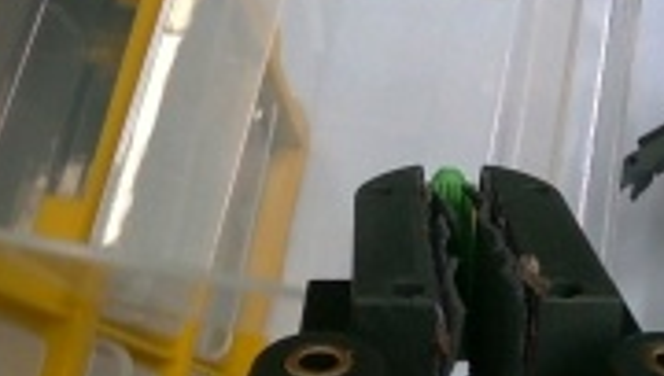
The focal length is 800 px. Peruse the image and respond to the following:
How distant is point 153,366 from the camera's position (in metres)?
0.275

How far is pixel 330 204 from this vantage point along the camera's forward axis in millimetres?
429

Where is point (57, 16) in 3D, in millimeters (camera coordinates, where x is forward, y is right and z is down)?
(229, -76, -48)

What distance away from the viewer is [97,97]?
0.223 meters

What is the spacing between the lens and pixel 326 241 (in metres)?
0.423

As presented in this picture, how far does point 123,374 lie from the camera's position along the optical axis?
0.223 metres

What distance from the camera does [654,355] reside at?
0.237 feet

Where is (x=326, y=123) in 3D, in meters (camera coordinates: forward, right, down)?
(0.439, -0.002, -0.035)

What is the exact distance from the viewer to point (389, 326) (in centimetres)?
7.8

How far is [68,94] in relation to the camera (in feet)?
0.732

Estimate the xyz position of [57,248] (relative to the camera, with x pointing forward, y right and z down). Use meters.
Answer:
(0.123, -0.041, 0.009)

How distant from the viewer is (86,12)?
0.754 ft
